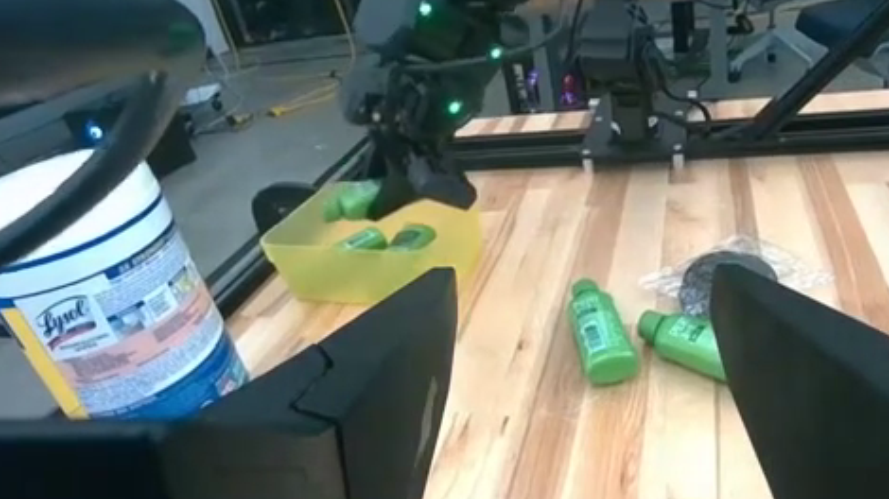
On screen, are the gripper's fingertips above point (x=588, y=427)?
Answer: yes
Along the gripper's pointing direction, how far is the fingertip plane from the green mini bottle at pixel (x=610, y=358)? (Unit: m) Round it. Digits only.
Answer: 0.26
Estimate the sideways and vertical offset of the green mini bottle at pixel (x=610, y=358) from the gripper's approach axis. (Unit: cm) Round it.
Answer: 4 to the right and 21 down
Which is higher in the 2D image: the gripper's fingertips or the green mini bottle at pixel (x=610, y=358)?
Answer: the gripper's fingertips
